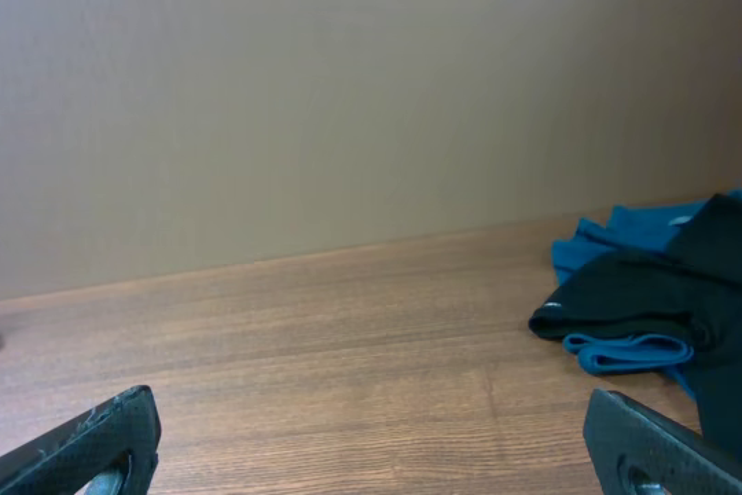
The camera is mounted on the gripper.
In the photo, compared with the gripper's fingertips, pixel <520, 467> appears lower.
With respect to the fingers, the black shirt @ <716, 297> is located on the right.
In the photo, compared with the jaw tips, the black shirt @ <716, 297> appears higher.
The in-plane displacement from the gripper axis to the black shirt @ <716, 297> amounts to 11 in to the right and 5 in down.
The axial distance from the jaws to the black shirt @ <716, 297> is 10 in.
